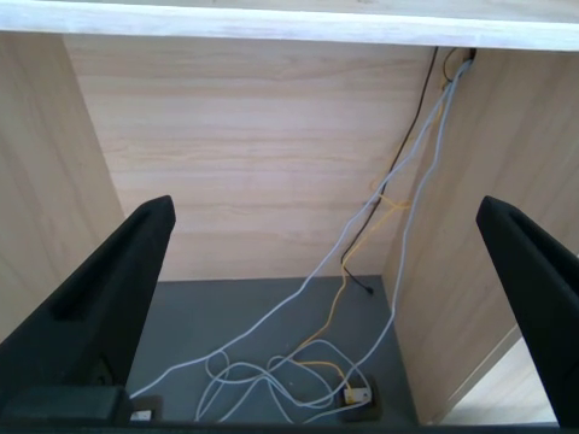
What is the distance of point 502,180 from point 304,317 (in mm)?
685

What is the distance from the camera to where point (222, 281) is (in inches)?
48.63

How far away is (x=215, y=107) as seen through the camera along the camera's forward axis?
845mm

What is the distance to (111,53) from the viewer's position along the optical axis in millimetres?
756

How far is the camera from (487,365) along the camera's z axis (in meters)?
0.713

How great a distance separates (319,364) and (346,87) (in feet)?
2.317

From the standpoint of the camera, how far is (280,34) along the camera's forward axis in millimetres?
254

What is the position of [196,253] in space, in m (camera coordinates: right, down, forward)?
(-0.263, 0.107, 1.156)

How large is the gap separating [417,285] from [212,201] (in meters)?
0.551

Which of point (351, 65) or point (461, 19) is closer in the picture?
point (461, 19)

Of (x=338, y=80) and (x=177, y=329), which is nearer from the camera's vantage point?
(x=338, y=80)

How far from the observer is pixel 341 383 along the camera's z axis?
1045 millimetres

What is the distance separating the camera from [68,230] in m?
0.728

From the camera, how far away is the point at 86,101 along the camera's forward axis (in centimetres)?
81.6

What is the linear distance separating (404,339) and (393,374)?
97mm

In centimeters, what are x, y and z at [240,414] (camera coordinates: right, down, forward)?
(-12.1, 49.3, 100.7)

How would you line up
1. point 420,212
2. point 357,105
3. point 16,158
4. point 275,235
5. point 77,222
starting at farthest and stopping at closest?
point 275,235 → point 420,212 → point 357,105 → point 77,222 → point 16,158

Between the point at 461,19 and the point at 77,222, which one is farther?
the point at 77,222

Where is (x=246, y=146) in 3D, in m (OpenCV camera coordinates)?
(-0.094, -0.155, 0.915)

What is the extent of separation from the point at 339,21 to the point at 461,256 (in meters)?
0.657

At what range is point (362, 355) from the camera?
3.616ft

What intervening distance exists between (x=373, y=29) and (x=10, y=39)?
566 millimetres

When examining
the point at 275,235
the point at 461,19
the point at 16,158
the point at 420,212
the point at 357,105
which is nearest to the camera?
the point at 461,19
